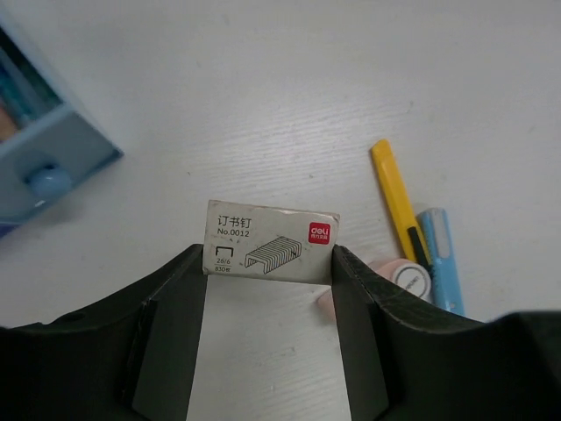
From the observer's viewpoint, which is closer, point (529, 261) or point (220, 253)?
point (220, 253)

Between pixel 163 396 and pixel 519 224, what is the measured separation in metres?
0.270

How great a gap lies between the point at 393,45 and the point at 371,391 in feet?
0.807

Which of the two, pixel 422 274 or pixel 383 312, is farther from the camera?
pixel 422 274

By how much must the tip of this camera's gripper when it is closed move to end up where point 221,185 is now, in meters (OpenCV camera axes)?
(-0.034, -0.036, 0.073)

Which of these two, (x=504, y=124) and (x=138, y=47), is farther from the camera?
(x=504, y=124)

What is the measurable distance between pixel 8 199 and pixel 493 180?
30.8 cm

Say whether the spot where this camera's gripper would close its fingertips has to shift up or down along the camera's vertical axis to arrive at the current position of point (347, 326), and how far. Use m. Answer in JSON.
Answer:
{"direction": "down", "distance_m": 0.020}

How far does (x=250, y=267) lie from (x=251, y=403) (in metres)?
0.124

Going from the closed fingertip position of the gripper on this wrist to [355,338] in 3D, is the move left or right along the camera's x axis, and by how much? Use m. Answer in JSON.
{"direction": "right", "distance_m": 0.027}

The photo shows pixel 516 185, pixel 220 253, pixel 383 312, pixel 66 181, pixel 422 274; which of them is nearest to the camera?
pixel 383 312

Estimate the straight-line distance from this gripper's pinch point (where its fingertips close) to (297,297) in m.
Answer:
0.085

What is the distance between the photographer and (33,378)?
0.160ft

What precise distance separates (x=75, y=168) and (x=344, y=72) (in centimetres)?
18.4

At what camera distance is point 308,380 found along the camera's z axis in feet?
0.726

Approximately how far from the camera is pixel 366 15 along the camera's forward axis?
9.85 inches

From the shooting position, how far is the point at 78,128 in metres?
0.157

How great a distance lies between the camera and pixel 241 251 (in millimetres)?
137

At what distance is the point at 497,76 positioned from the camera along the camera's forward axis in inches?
10.36

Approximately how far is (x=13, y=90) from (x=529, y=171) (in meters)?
0.355

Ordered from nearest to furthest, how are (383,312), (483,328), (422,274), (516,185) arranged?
(483,328)
(383,312)
(422,274)
(516,185)

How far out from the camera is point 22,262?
0.201m

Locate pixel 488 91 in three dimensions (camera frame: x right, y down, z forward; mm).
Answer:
(158, -95, 261)

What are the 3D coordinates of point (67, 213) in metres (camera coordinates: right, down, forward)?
(-0.131, -0.001, 0.207)

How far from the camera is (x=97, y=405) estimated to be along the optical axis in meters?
0.064

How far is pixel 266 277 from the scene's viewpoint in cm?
13.8

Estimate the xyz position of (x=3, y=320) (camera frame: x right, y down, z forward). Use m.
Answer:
(-0.162, 0.061, 0.197)
